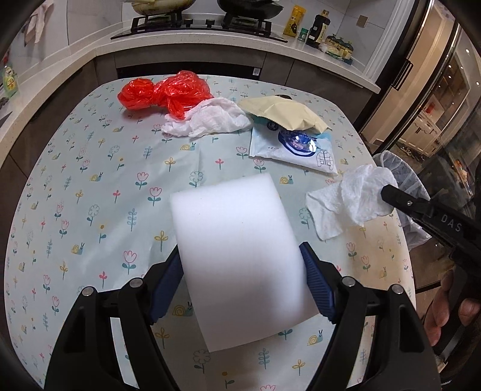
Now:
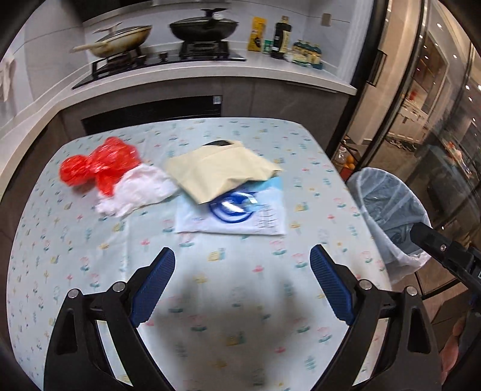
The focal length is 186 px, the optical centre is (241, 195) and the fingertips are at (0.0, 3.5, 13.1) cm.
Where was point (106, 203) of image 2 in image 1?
[174, 125]
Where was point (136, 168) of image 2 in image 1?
[213, 99]
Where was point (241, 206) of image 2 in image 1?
[306, 146]
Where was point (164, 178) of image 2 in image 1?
[238, 113]
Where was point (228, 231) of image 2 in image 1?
[296, 162]
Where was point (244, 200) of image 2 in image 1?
[307, 142]
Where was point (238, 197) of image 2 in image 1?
[303, 138]
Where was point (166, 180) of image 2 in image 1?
[240, 114]
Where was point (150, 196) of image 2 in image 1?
[224, 125]
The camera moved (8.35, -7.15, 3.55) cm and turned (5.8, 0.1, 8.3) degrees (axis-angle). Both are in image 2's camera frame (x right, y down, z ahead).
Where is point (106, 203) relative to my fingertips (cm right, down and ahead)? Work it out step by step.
Match in image 1: (174, 125)
Lens distortion: too large to triangulate
Depth ≈ 20.8 cm
Right of the camera ≈ -18.6 cm
Down from the camera ≈ 1.1 cm
Offset = (right, down, depth) − fingertips = (-18.6, 1.1, 20.8) − (0.0, 3.5, 13.1) = (-18.6, -2.4, 7.7) cm
Would closing now pinch that exact spot? no
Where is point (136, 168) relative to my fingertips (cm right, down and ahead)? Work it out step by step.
Match in image 1: (213, 99)
Lens distortion: too large to triangulate
Depth ≈ 21.6 cm
Right of the camera ≈ -13.8 cm
Down from the camera ≈ -3.6 cm
Offset = (right, down, depth) − fingertips = (-13.8, -3.6, 21.6) − (0.0, 3.5, 13.1) = (-13.8, -7.1, 8.5) cm
Would closing now pinch that exact spot? no
